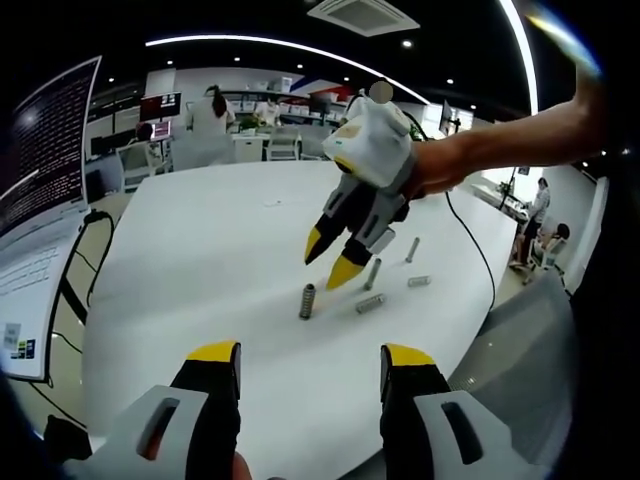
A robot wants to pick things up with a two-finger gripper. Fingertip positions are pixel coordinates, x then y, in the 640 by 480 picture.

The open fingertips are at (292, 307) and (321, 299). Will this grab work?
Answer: Yes

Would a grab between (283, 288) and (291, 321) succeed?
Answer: No

